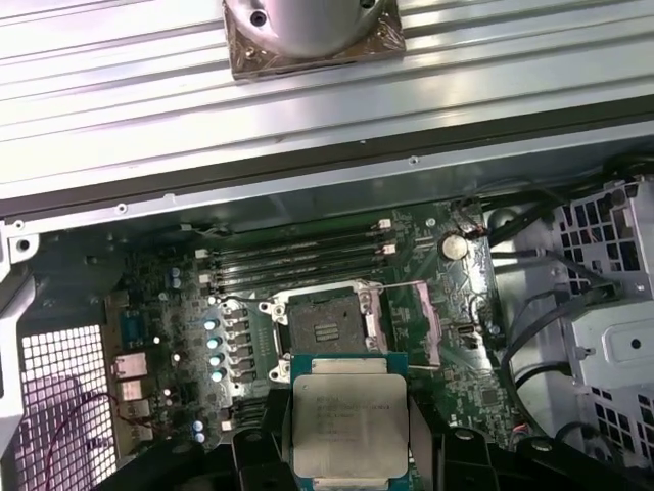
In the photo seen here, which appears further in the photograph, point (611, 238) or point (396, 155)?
point (611, 238)

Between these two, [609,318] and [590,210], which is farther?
[590,210]

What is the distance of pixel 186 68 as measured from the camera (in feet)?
1.234

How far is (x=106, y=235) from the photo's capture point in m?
0.263

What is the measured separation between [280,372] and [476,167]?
215mm

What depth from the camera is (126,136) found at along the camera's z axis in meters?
0.371

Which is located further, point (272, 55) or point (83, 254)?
point (272, 55)

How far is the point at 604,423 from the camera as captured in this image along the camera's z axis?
316mm

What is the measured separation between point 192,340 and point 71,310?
0.098 meters

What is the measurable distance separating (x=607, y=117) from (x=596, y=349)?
140 mm

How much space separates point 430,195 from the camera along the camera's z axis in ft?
1.042

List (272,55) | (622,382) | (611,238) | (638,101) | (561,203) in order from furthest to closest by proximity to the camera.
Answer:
(272,55)
(561,203)
(611,238)
(622,382)
(638,101)

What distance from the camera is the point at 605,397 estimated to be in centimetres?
31.0

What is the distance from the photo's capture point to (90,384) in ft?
0.905

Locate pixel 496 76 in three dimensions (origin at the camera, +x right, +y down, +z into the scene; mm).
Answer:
(156, -158, 366)

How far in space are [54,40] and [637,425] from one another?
1.900 feet

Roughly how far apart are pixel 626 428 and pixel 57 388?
38.7 centimetres

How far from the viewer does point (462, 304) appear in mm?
329

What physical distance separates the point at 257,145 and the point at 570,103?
0.925 ft

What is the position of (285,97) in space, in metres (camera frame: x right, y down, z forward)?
(-0.036, -0.140, 0.371)

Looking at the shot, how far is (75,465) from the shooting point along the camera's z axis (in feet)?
0.816

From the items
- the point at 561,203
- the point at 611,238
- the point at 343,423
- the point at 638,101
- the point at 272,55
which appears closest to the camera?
the point at 343,423

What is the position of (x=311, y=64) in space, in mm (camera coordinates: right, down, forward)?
(-12, -167, 364)
